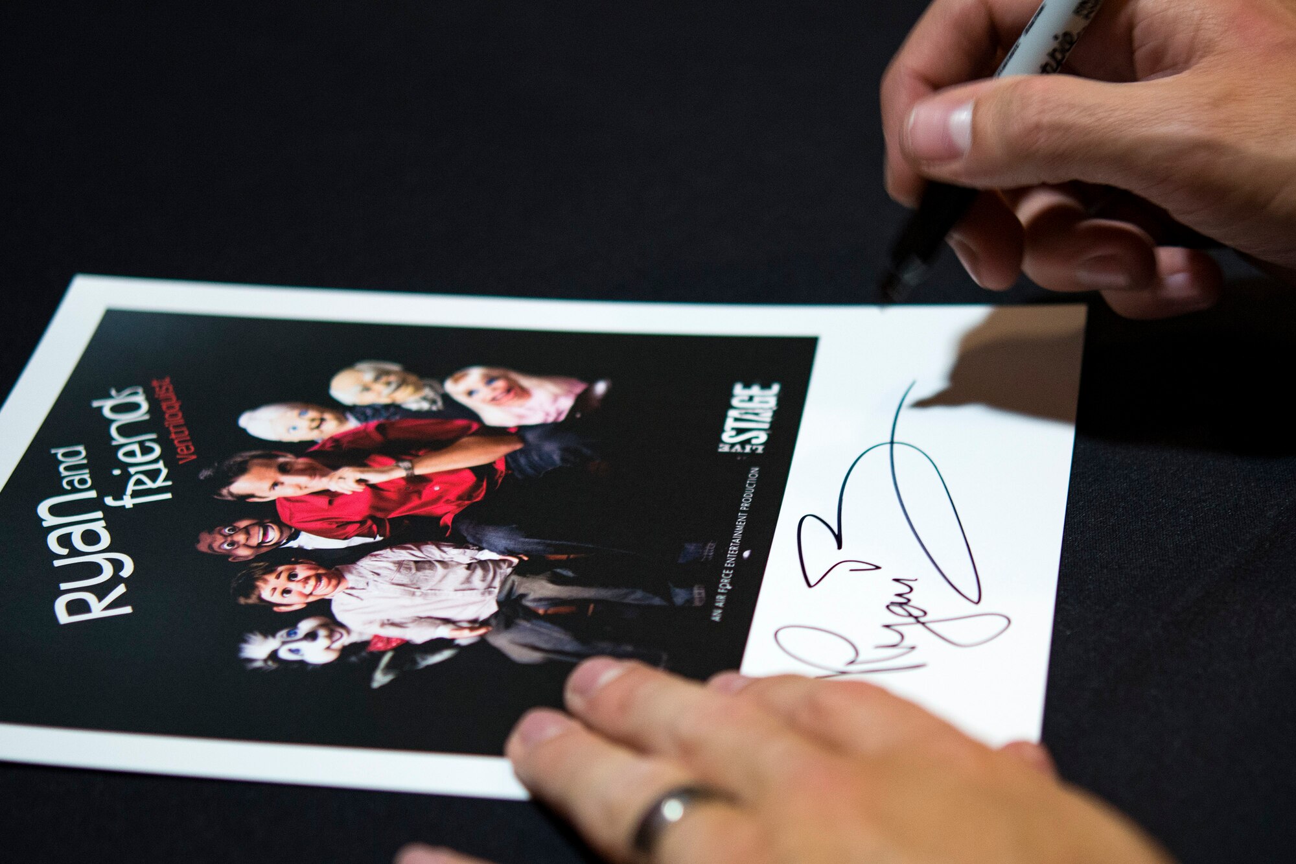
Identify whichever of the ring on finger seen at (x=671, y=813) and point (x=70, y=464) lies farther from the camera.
Farther: point (x=70, y=464)
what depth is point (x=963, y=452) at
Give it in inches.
About 17.9 inches.
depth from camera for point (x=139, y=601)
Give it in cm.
About 42.7 centimetres.
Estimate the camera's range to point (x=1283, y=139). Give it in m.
Depth: 0.418 metres.
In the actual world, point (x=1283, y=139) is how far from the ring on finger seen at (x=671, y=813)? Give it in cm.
~23.1 centimetres
